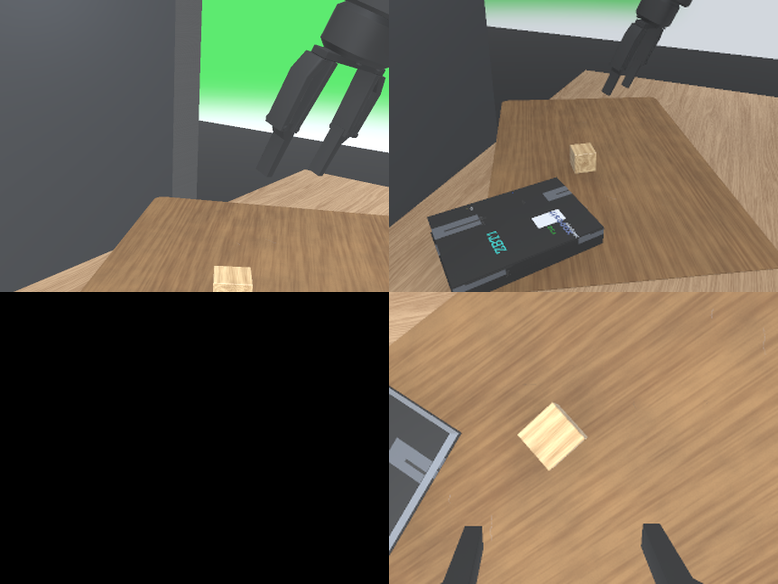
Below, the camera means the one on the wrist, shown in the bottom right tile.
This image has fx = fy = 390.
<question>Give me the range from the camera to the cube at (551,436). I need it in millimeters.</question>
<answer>The distance from the camera to the cube at (551,436) comes out to 281 mm.</answer>
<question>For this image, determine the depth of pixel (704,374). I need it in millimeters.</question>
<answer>Relative to the camera, pixel (704,374) sits at a depth of 307 mm.</answer>
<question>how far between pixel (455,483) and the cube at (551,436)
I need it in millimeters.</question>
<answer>The 3D distance between pixel (455,483) and the cube at (551,436) comes to 102 mm.</answer>
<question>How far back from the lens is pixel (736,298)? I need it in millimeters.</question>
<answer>The image puts pixel (736,298) at a depth of 303 mm.</answer>
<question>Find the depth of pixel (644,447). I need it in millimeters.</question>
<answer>Seen from the camera, pixel (644,447) lies at a depth of 312 mm.</answer>
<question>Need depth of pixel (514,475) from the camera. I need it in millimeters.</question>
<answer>Along the camera's viewing axis, pixel (514,475) is 319 mm out.</answer>
